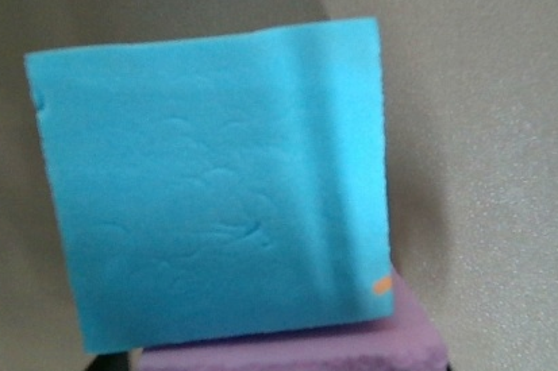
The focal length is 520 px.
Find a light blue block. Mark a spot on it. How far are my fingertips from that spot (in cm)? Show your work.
Where the fingertips would meet: at (272, 356), depth ≈ 16.4 cm
Light blue block: at (215, 165), depth ≈ 9.5 cm
Ahead = object depth - fingertip depth = 9.5 - 16.4 = -6.9 cm
Right of the fingertips ≈ -0.6 cm
Down from the fingertips ≈ -6.0 cm
Straight-line distance = √(ahead² + right² + down²) = √((-6.9)² + (-0.6)² + (-6.0)²) = 9.2 cm
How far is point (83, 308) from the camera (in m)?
0.10
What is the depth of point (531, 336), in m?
0.17
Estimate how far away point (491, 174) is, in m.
0.16
